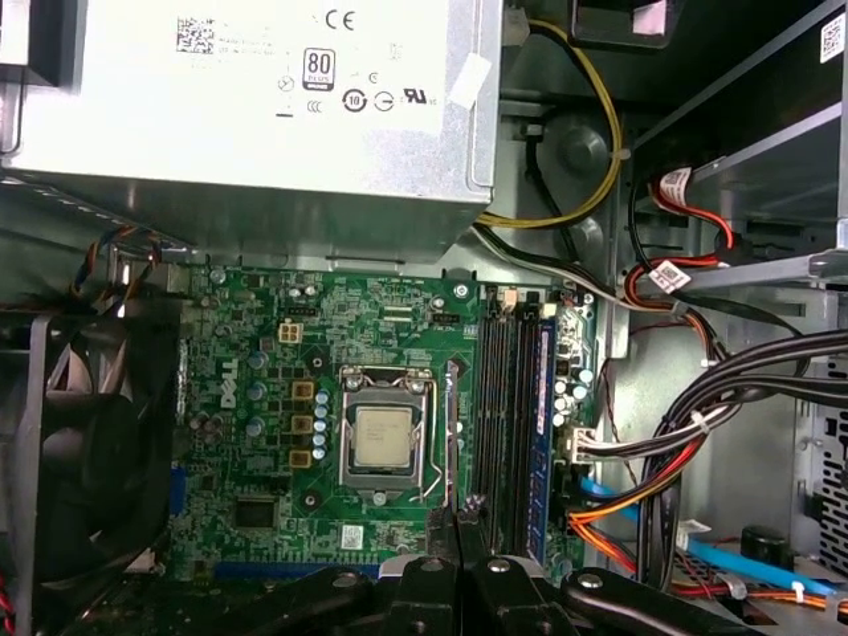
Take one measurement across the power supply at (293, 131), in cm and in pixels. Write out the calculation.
Actual size: about 12.9 cm
Endpoints: (21, 131), (496, 131)
Size in pixels = 496 - 21 = 475 px
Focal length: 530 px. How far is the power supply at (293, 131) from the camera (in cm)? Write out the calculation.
Depth = focal length * actual size / size in pixels = 530 * 12.9 / 475 = 14.4 cm
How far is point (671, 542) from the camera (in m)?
0.239
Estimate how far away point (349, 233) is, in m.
0.217
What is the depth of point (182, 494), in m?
0.277
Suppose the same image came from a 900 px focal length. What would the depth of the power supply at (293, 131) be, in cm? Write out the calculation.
Depth = focal length * actual size / size in pixels = 900 * 12.9 / 475 = 24.4 cm
